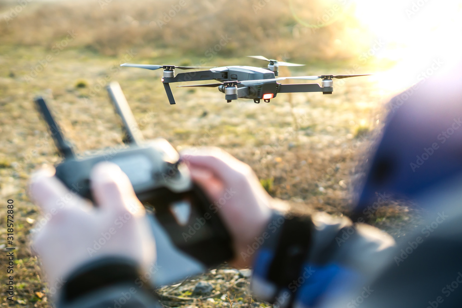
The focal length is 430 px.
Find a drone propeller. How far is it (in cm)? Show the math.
Pixel: (158, 67)
Edges: (120, 65), (212, 67)
Size in the image = sqrt((212 - 120)**2 + (67 - 65)**2) = 92 px
Physical size ~ 21.0 cm
Distance = focal length * physical size / size in the image = 430 * 21.0 / 92 = 98.2 cm
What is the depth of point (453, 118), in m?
0.725
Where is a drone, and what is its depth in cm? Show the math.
Pixel: (242, 79)
Edges: (120, 64), (368, 74)
Size in the image = sqrt((368 - 120)**2 + (74 - 64)**2) = 248 px
Physical size ~ 49.5 cm
Distance = focal length * physical size / size in the image = 430 * 49.5 / 248 = 85.8 cm
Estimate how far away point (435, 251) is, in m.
0.727
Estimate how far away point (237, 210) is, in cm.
113.9
